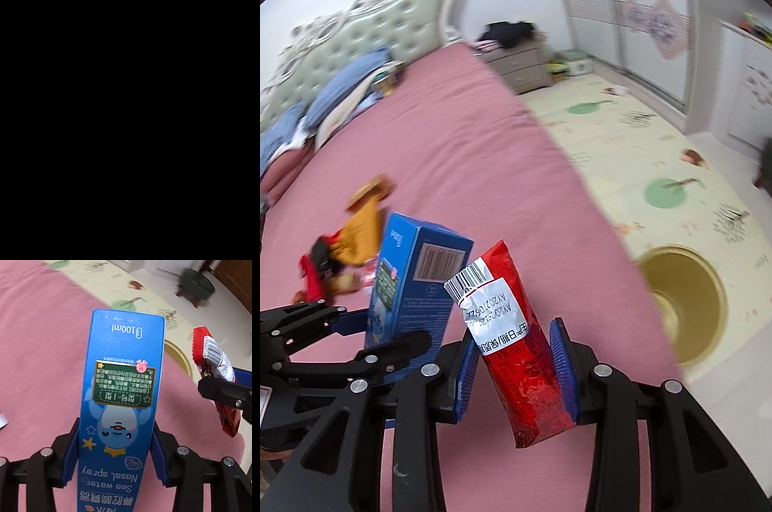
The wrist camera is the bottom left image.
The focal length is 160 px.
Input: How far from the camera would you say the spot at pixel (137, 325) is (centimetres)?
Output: 9.3 cm
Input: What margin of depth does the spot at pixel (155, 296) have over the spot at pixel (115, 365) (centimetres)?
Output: 100.9 cm
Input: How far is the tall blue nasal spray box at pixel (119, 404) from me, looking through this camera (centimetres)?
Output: 9.5 cm
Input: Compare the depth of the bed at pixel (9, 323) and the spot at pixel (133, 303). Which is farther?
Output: the spot at pixel (133, 303)
